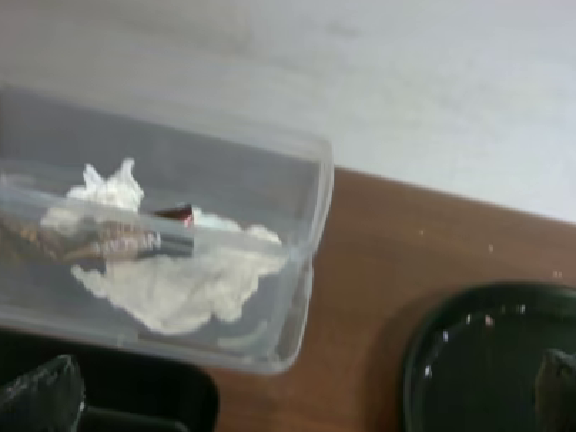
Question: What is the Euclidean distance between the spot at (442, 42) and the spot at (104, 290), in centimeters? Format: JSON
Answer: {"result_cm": 43.8}

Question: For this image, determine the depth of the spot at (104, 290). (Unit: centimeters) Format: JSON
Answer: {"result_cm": 32.2}

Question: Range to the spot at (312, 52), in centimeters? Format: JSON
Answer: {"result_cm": 54.8}

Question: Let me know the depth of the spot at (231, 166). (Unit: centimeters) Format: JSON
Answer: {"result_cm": 43.5}

